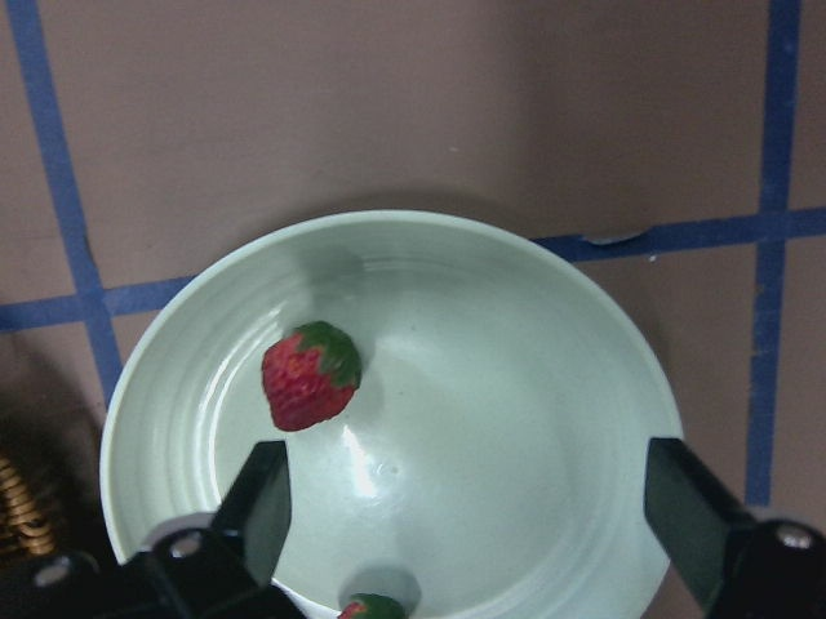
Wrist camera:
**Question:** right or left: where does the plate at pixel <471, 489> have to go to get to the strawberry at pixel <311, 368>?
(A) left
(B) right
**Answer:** (A)

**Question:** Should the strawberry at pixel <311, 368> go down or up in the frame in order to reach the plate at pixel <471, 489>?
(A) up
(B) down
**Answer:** (B)

